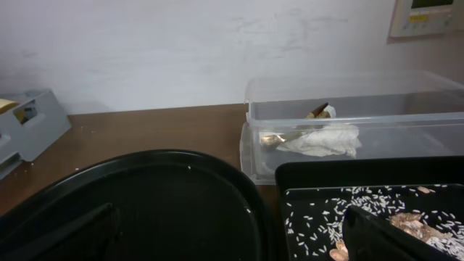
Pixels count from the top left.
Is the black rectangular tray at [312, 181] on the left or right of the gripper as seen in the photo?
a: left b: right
b
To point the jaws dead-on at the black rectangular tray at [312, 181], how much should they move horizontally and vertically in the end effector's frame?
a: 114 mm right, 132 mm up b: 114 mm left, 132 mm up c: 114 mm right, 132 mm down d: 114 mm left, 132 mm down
c
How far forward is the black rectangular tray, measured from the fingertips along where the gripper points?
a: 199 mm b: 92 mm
a
